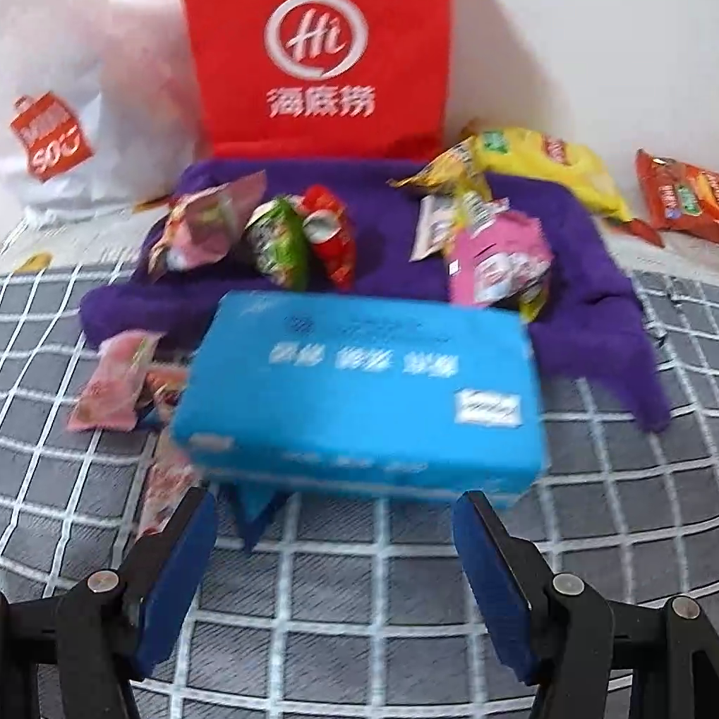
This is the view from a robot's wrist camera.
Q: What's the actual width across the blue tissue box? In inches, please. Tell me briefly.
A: Approximately 3.6 in.
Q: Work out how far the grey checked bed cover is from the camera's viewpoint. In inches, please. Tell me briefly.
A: 5.9 in, roughly.
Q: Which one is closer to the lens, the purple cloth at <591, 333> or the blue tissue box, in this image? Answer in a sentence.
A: The blue tissue box is nearer.
